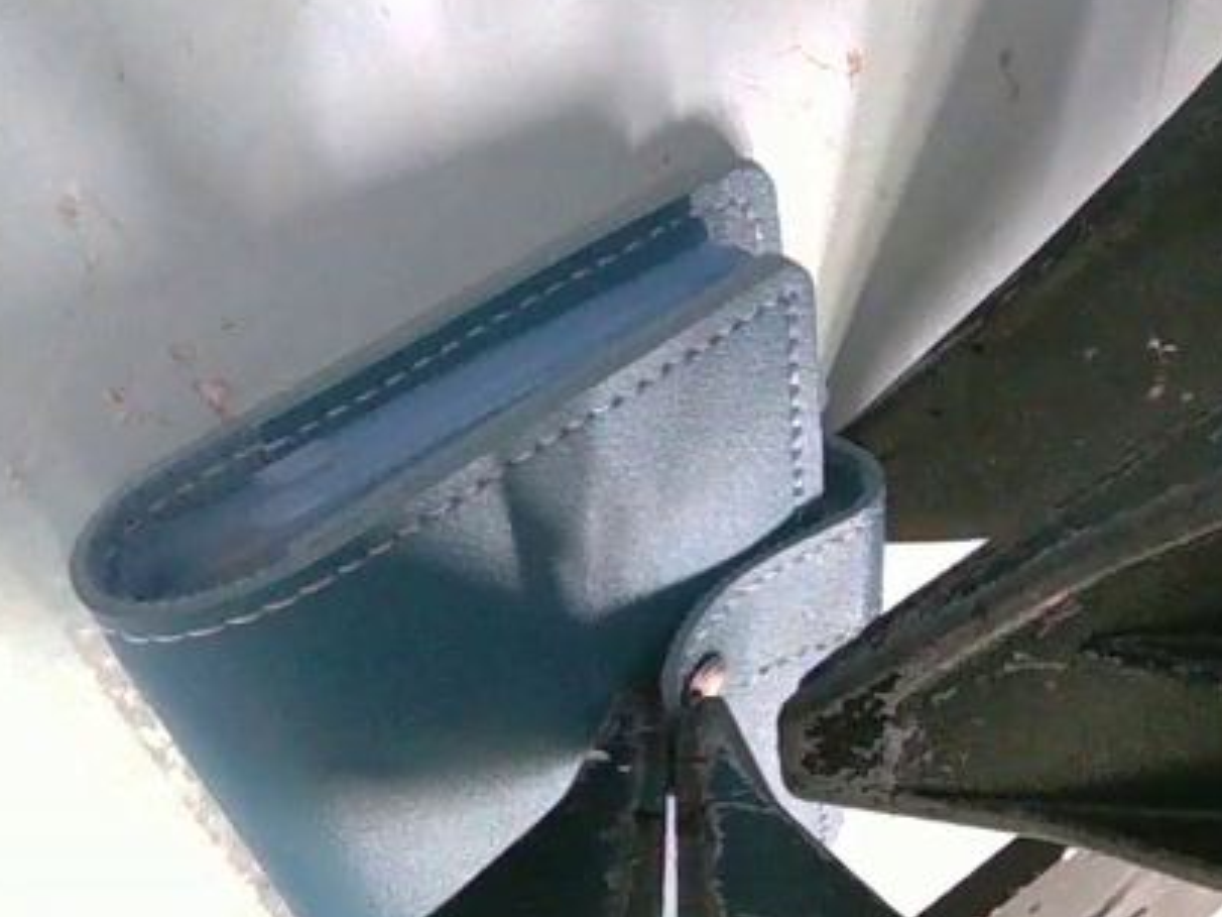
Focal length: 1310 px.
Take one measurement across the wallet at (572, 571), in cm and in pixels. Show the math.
Actual size ≈ 7.2 cm
Edge pixels: (197, 772), (824, 438)
Size in pixels = √((824 - 197)² + (772 - 438)²) = 710 px
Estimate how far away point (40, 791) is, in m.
0.125
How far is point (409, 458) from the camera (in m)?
0.115
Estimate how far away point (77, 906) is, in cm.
13.5
